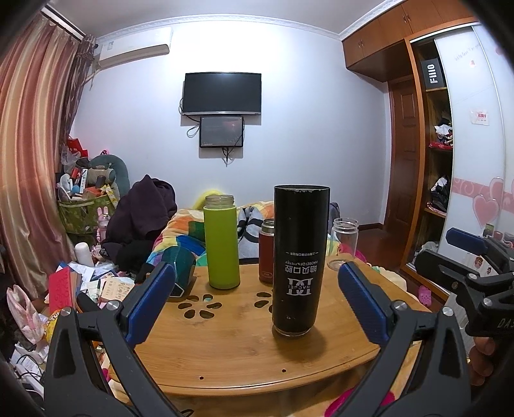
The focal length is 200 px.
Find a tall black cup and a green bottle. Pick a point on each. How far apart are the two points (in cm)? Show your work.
Tall black cup: pixel (300, 260), depth ≈ 19.8 cm
Green bottle: pixel (222, 242), depth ≈ 34.5 cm
Offset across the image ≈ 10.8 cm
Depth offset = 34.5 - 19.8 = 14.7 cm
Straight-line distance = sqrt(offset across the image^2 + depth offset^2) = sqrt(10.8^2 + 14.7^2) = 18.2 cm
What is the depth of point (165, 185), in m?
1.086
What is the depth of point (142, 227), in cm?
86.3
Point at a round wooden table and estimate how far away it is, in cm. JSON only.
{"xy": [231, 353], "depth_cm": 20.4}
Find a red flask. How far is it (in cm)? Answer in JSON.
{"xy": [267, 253], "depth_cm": 37.1}
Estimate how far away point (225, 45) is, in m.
1.471
